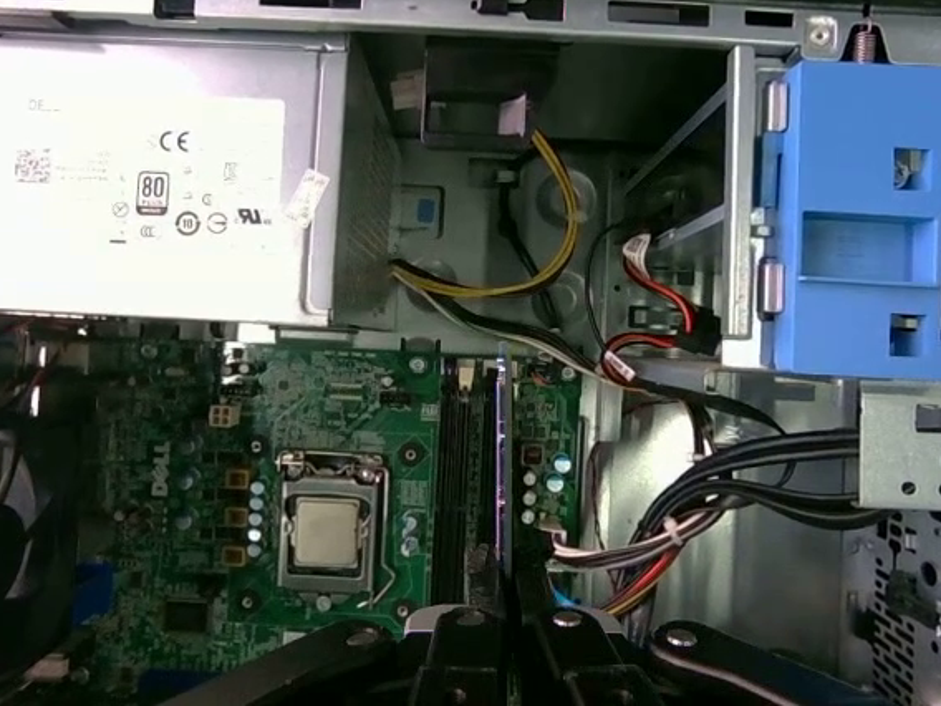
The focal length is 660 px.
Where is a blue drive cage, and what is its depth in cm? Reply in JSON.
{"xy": [867, 196], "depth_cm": 16.6}
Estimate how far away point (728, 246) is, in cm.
17.2
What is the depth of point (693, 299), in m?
0.326
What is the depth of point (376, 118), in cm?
24.0
